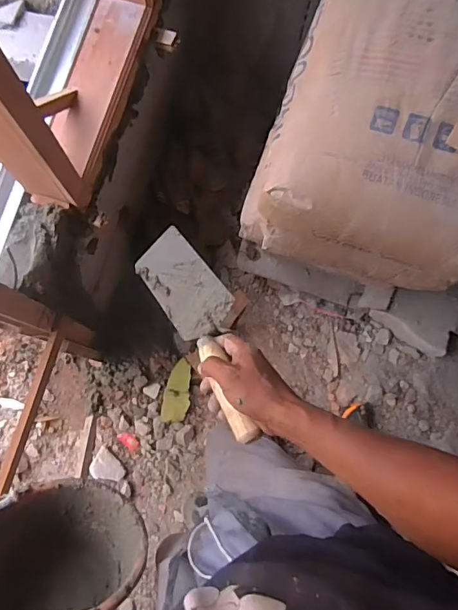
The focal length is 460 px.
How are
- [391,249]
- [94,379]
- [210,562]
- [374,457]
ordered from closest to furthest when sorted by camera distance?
[374,457] → [210,562] → [391,249] → [94,379]

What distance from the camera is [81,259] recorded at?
3.396ft

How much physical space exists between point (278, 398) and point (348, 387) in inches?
38.45

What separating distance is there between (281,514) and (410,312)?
0.895 meters

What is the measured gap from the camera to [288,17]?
124.4 centimetres

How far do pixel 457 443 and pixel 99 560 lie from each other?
109.6 centimetres

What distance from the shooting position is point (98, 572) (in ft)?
2.776

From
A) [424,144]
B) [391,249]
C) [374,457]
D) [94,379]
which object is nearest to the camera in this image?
[374,457]

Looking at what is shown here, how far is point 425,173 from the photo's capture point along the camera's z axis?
2.218 feet

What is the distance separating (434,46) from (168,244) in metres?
0.461

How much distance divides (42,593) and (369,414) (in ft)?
3.118

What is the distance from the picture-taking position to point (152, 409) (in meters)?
1.349

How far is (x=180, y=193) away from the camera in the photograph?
1.405m

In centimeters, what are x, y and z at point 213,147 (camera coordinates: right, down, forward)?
(-5.5, -46.9, 145.2)

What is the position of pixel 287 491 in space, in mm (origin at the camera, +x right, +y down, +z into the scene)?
(76, 258, 616)

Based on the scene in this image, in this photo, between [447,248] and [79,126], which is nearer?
[447,248]

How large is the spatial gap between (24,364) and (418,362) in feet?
3.912

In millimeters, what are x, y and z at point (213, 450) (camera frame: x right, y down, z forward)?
(-30, 258, 788)

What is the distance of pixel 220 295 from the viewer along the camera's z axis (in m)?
0.612

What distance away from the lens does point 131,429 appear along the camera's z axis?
53.02 inches

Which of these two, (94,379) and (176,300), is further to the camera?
(94,379)

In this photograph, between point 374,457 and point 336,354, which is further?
point 336,354

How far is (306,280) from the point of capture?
135.6 centimetres
